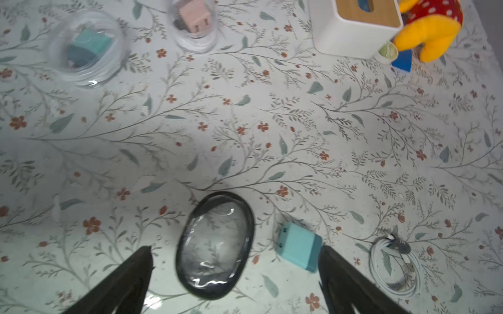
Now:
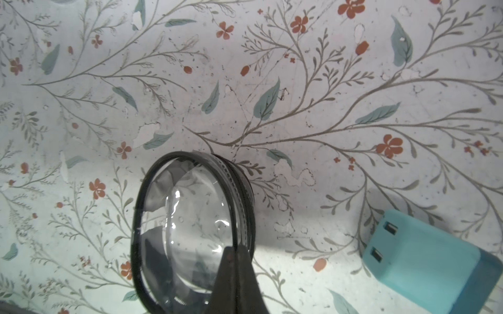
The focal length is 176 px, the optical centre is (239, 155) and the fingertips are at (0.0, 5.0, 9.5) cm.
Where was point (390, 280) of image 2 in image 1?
[285, 254]
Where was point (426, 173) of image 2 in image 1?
[298, 203]
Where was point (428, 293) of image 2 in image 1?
[300, 257]
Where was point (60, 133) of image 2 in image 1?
[59, 179]
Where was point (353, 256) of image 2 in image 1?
[271, 251]
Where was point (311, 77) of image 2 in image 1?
[247, 155]
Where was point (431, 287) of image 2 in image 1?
[300, 254]
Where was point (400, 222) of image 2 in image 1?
[288, 226]
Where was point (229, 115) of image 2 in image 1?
[203, 172]
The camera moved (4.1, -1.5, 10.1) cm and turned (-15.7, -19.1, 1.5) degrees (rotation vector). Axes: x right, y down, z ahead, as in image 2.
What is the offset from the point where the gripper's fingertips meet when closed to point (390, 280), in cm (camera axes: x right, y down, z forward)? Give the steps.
In image 1: (285, 254)
Lens distortion: small
Without the rotation = (285, 254) rotated by (15.7, 19.1, -1.5) degrees = (349, 205)
Parallax in y = 205 - 280 = -75 px
Pixels from centre = 205 - 155 = 50 px
Depth = (focal length * move down - pixels from centre * move ahead) / parallax = (176 * (-1.5) - 50 * 10.1) / (-75) = (-264 - 505) / (-75) = -769 / (-75) = 10.3 cm
Right of the camera: about 8.9 cm
Down from the camera: about 6.9 cm
From the fingertips = (right, down, depth) - fingertips = (8.9, 6.9, 10.3) - (0.0, 5.0, 9.5) = (8.9, 1.9, 0.8) cm
Between the fingers? no
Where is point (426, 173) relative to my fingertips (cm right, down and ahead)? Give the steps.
In image 1: (298, 203)
Lens distortion: small
Without the rotation = (298, 203) rotated by (15.7, 19.1, -1.5) degrees = (372, 155)
Parallax in x = 372 - 426 = -54 px
Pixels from centre = 372 - 239 = 133 px
Depth = (focal length * move right - pixels from centre * move ahead) / parallax = (176 * 4.1 - 133 * 10.1) / (-54) = (721.6 - 1343.3) / (-54) = -621.7 / (-54) = 11.5 cm
Right of the camera = (x - centre x) * depth / focal length = (426 - 239) * 11.5 / 176 = 12.2 cm
Down from the camera = (y - centre y) * depth / focal length = (173 - 155) * 11.5 / 176 = 1.2 cm
From the fingertips = (right, down, depth) - fingertips = (12.2, 1.2, 11.5) - (0.0, 5.0, 9.5) = (12.2, -3.8, 2.0) cm
Between the fingers? no
